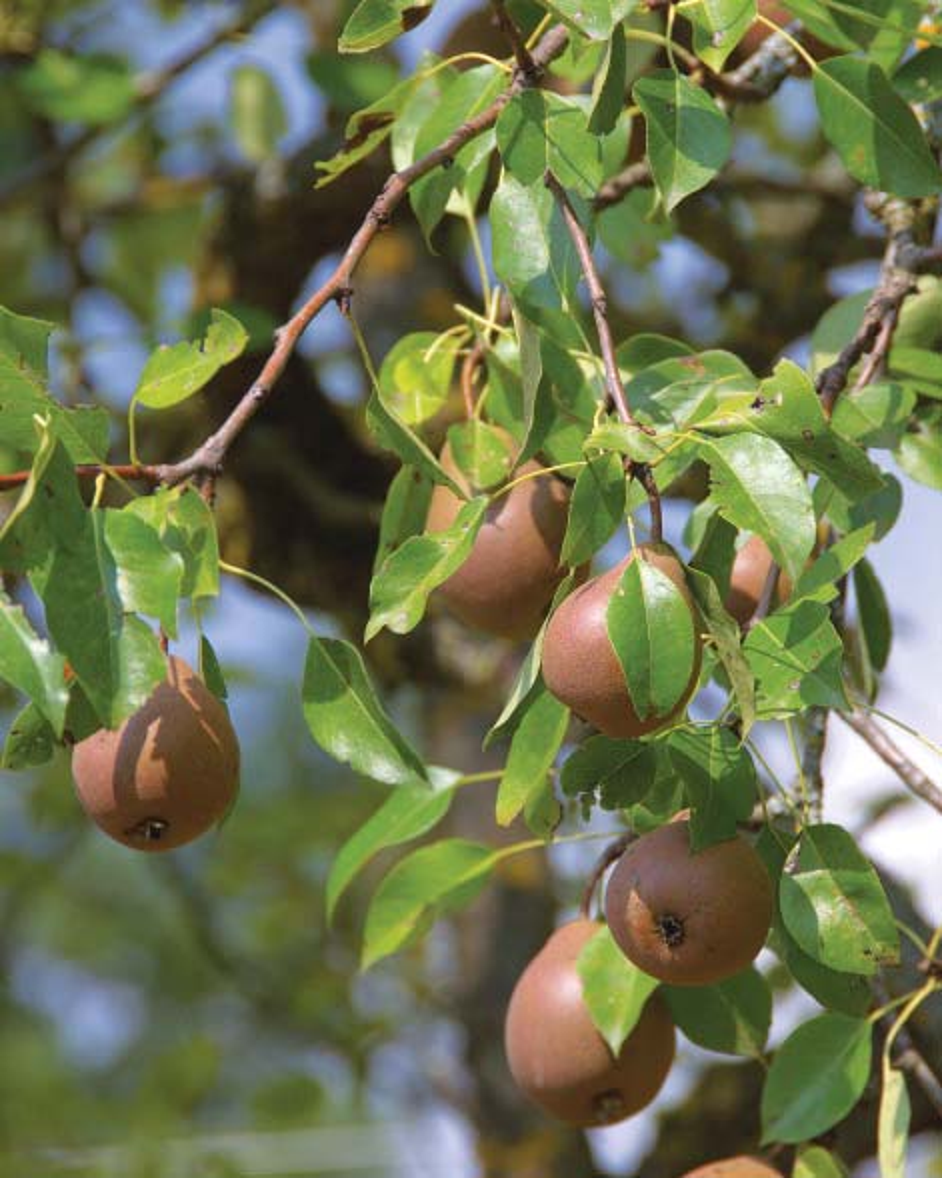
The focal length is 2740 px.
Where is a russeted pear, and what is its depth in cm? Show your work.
Position in the image: (507, 551)
Edge pixels: (501, 637), (513, 441)
Size in pixels = sqrt((513 - 501)^2 + (637 - 441)^2) = 196 px
Actual size ≈ 7.4 cm
Distance from the camera = focal length * actual size / size in pixels = 2740 * 7.4 / 196 = 103.4 cm
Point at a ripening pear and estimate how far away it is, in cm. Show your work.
Position in the image: (161, 767)
Edge pixels: (111, 835), (215, 697)
Size in pixels = sqrt((215 - 111)^2 + (835 - 697)^2) = 173 px
Actual size ≈ 6.0 cm
Distance from the camera = focal length * actual size / size in pixels = 2740 * 6.0 / 173 = 95.0 cm
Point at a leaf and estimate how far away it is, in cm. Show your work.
Position in the image: (727, 643)
Edge pixels: (697, 569), (755, 721)
Size in pixels = sqrt((755 - 697)^2 + (721 - 569)^2) = 163 px
Actual size ≈ 5.2 cm
Distance from the camera = focal length * actual size / size in pixels = 2740 * 5.2 / 163 = 87.4 cm
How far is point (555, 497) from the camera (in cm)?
104.5
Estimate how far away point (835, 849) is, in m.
0.950
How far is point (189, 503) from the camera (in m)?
0.920
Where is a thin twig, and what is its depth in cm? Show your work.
Position in the image: (349, 269)
Edge pixels: (173, 485), (557, 25)
Size in pixels = sqrt((557 - 173)^2 + (485 - 25)^2) = 599 px
Actual size ≈ 20.6 cm
Distance from the camera = focal length * actual size / size in pixels = 2740 * 20.6 / 599 = 94.2 cm
